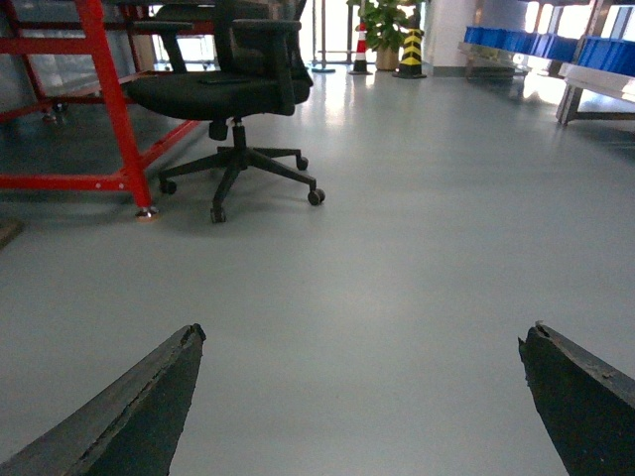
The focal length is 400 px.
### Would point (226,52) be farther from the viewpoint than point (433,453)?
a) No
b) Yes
b

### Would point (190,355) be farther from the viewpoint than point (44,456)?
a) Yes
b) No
a

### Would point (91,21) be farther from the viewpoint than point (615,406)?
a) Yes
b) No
a

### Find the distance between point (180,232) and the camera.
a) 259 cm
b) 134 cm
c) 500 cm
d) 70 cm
b

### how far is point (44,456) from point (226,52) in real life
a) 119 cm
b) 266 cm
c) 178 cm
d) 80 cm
c

